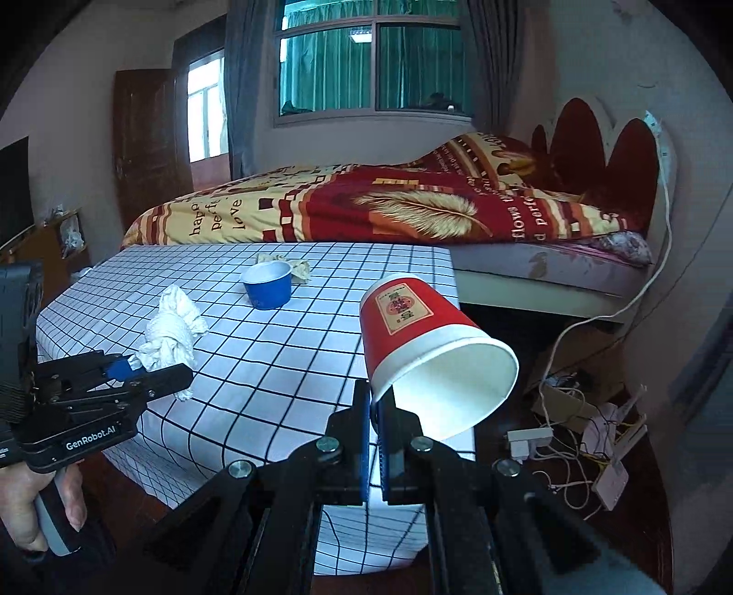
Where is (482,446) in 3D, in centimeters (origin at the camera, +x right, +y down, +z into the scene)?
(30.1, 34.8, 64.8)

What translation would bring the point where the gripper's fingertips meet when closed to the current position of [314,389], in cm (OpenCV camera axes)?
(-5.8, 3.8, 14.8)

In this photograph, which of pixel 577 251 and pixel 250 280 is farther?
pixel 577 251

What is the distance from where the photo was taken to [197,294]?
462 millimetres

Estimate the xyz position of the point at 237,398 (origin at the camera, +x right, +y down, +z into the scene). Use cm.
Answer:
(-13.8, 8.6, 26.3)

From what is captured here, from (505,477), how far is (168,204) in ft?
3.792

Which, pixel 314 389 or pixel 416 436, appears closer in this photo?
pixel 416 436

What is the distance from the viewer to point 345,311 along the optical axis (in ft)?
1.317

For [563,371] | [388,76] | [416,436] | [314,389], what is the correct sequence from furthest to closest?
1. [388,76]
2. [563,371]
3. [314,389]
4. [416,436]

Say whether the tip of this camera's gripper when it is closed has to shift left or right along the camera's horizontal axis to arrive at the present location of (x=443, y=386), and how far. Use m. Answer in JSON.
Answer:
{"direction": "right", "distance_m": 0.039}

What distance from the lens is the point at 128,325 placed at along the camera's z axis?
0.372 m

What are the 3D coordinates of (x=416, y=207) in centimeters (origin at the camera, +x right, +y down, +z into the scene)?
(11.2, -26.2, 63.6)

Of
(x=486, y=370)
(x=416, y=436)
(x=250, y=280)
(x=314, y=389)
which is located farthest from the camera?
(x=250, y=280)

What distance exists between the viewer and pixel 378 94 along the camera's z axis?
5.300 ft

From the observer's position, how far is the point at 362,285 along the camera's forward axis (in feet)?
1.524

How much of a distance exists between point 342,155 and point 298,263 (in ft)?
5.840

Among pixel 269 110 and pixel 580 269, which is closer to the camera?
pixel 580 269

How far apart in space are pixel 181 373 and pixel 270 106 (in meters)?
2.429

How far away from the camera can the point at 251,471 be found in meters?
0.060

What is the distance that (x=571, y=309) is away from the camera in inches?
26.85

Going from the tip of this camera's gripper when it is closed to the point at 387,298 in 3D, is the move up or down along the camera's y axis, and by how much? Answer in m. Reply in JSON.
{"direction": "up", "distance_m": 0.045}

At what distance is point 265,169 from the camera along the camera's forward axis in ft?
6.482

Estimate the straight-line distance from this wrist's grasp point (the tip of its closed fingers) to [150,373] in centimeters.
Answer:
14.4

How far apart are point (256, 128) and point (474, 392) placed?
2522 mm

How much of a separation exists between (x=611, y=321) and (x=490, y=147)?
3.461 ft

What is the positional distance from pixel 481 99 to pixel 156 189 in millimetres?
2806

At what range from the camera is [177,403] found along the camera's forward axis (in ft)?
0.817
